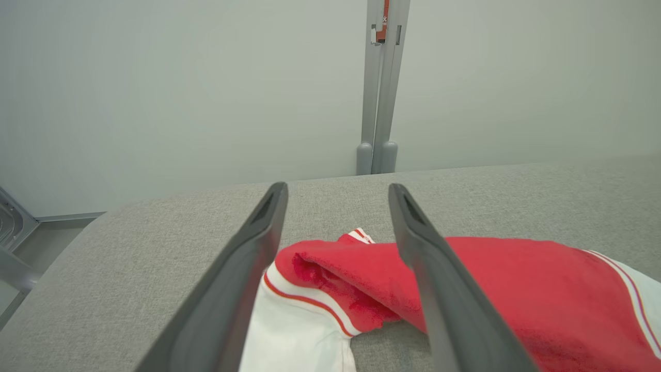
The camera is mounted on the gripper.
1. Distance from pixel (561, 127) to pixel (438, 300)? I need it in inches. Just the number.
32.5
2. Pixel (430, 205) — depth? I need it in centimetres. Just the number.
29.9
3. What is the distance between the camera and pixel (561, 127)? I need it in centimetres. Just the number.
63.4
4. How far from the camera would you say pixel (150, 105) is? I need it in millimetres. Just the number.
532
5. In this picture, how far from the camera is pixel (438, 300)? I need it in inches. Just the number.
2.5
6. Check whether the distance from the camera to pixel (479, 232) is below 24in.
Yep.
